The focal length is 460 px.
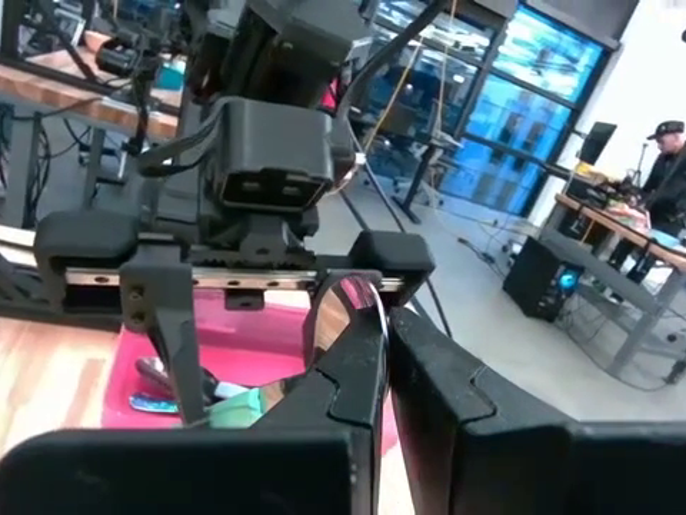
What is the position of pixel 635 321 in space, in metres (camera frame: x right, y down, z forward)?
(1.938, 0.421, 3.033)

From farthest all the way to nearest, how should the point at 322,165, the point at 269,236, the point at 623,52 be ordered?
1. the point at 623,52
2. the point at 269,236
3. the point at 322,165

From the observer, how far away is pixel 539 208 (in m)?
5.51

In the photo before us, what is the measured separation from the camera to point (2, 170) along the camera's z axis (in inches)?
57.96

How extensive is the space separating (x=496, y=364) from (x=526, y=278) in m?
1.15

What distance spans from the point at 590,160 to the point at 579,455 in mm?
4300

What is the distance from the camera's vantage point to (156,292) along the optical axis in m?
0.20

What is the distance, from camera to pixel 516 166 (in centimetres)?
544.5

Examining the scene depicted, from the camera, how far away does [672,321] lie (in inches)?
138.61

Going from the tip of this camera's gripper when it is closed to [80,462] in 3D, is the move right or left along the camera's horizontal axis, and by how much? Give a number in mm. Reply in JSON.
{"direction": "left", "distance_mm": 33}

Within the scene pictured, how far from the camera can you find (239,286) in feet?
0.77

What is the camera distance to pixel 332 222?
3.66 m

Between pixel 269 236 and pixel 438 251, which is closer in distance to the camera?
pixel 269 236

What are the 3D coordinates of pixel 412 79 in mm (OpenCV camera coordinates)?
(706, -1809, 4690)

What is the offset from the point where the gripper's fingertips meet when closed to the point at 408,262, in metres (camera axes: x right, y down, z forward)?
(0.021, -0.015, 0.130)

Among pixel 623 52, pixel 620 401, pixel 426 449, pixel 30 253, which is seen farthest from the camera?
pixel 623 52

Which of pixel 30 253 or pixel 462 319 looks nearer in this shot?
pixel 30 253

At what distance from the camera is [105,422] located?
1.072ft

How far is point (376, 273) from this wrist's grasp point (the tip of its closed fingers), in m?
0.12

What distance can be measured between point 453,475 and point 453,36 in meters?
5.21

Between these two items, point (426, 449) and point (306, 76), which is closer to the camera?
point (426, 449)

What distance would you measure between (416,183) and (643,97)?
251.1 centimetres

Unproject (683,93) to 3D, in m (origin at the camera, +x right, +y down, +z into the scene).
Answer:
(3.280, -1.574, 4.360)

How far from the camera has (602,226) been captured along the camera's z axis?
3488 mm

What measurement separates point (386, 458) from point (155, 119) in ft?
4.04

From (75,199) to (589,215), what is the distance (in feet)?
10.99

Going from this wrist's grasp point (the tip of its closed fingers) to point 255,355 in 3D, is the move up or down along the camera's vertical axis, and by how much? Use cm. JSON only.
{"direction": "down", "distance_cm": 9.5}
